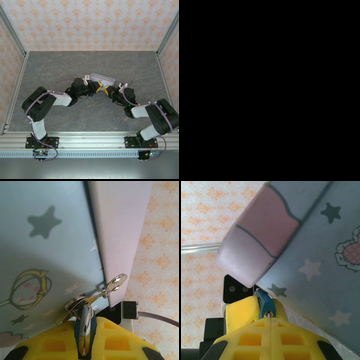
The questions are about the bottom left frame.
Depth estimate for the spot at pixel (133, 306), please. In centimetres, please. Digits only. 20.8
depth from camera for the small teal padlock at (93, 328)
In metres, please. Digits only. 0.078
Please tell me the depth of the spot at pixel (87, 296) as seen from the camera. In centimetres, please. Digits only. 9.0
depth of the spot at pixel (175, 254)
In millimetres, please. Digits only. 595
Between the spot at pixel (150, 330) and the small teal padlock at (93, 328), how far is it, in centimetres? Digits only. 60.9
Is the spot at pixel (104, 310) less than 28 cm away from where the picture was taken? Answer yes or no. yes
